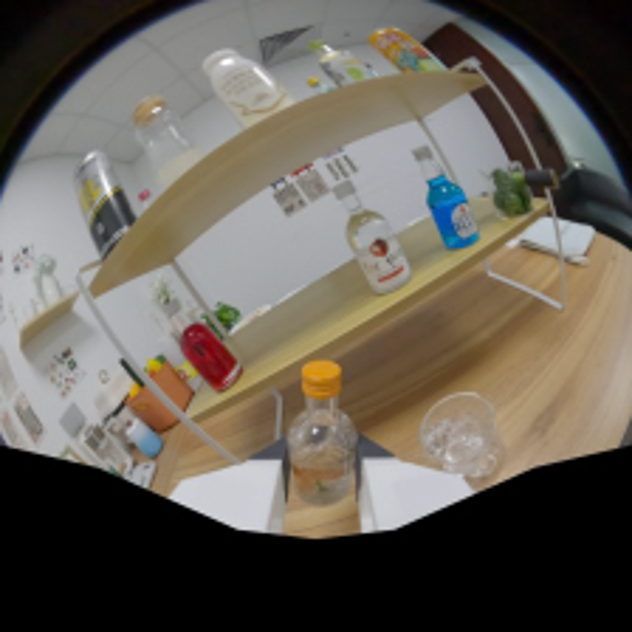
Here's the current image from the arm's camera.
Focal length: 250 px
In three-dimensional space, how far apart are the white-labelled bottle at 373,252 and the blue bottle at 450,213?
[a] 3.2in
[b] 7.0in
[a]
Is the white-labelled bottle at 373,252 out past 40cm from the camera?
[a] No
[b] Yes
[a]
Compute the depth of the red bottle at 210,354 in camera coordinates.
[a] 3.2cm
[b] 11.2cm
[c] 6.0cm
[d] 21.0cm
[d]
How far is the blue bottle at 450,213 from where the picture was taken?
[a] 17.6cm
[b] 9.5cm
[a]
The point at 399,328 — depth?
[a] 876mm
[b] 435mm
[b]
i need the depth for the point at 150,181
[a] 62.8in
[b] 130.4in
[a]
